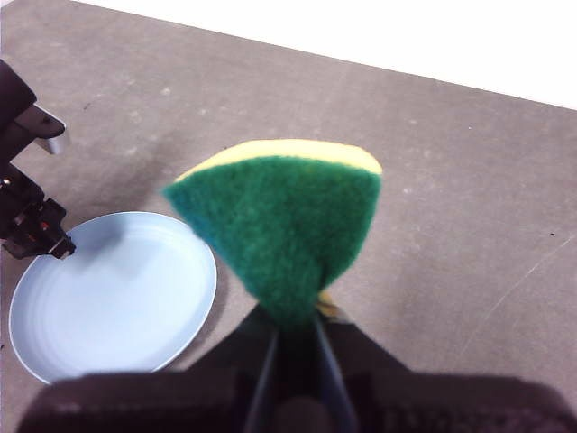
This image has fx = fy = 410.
viewer distance to the spot at pixel [119, 240]: 473 millimeters.
the spot at pixel [529, 205] depth estimate: 545 millimeters.
which farther the spot at pixel [281, 412] vs the spot at pixel [19, 161]: The spot at pixel [19, 161].
straight-line distance the spot at pixel [284, 360] to the spot at pixel [483, 319]: 401 millimeters.
depth reading for the spot at pixel [310, 390]: 104 millimeters.
point-to-point distance the spot at pixel [281, 412]–the spot at pixel [19, 161]: 609 millimeters.
the spot at pixel [483, 319] depth estimate: 442 millimeters.
